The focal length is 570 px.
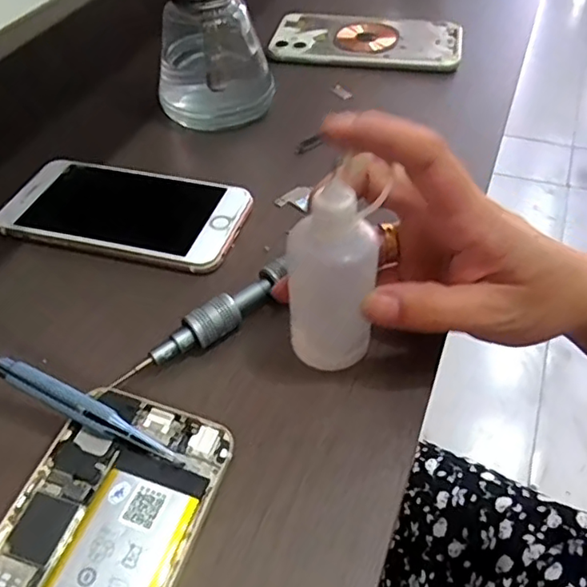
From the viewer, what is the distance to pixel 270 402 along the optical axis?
0.811 feet

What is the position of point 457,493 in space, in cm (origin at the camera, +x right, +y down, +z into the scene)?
(14.9, 18.3, 51.3)

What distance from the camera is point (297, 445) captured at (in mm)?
232

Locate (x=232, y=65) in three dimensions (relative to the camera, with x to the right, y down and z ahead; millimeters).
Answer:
(-42, -155, 398)

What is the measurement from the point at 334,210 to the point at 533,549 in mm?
403

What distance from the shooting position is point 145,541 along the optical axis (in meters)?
0.205

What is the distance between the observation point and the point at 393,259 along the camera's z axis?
0.262 meters

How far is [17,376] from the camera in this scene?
23.0cm

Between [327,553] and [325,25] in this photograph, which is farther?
[325,25]

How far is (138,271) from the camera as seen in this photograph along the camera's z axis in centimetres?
30.6

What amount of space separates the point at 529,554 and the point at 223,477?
0.360 m

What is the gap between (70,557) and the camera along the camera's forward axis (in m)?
0.201

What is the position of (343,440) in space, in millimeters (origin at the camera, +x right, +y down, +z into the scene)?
(21, 60, 234)

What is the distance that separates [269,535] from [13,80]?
1.096ft

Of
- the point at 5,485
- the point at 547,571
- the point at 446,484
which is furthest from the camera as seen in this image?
the point at 446,484

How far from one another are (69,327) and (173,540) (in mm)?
126

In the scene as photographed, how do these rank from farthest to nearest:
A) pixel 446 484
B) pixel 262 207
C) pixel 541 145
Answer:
pixel 541 145 > pixel 446 484 > pixel 262 207

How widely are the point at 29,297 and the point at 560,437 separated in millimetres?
1096

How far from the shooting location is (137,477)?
220mm

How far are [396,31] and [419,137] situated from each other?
0.996 ft

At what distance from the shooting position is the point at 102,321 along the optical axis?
0.286 m

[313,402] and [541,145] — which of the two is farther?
[541,145]
